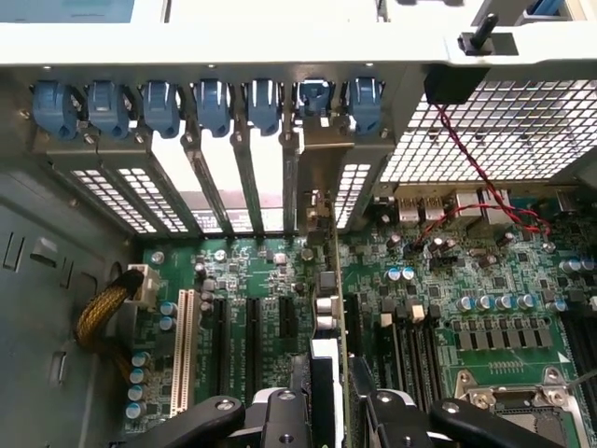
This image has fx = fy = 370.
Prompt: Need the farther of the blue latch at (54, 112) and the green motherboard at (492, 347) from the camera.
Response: My answer is the green motherboard.

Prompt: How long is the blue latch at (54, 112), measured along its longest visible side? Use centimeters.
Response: around 2.0 cm

